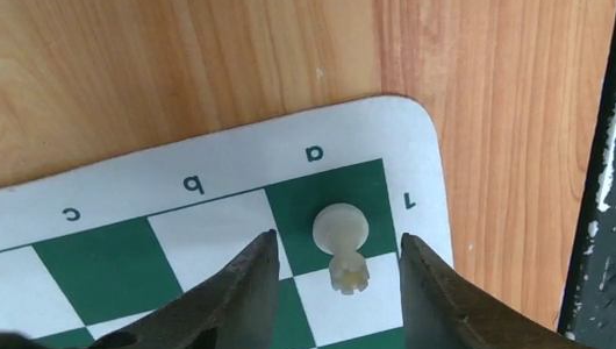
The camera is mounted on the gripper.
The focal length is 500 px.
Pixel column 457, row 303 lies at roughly 91 millimetres from the camera.
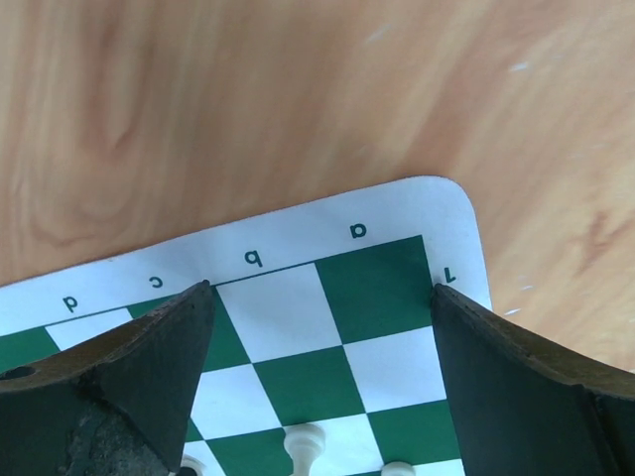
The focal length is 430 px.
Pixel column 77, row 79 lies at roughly 126 millimetres from the camera.
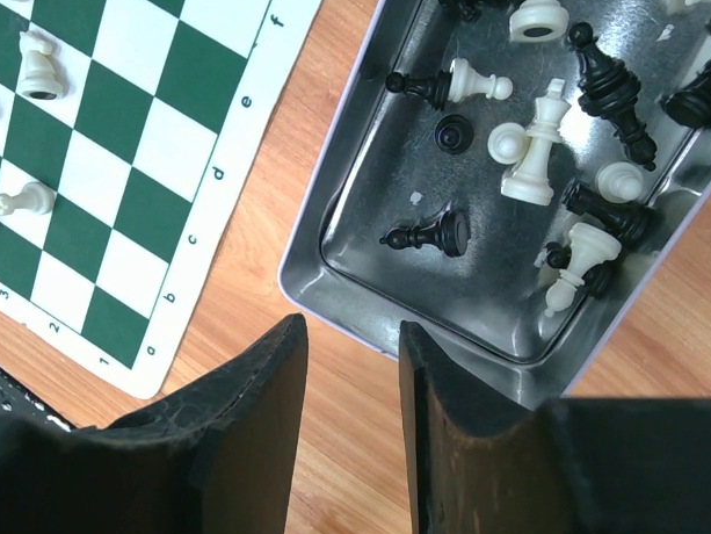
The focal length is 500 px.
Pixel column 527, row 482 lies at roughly 40 millimetres from the camera.
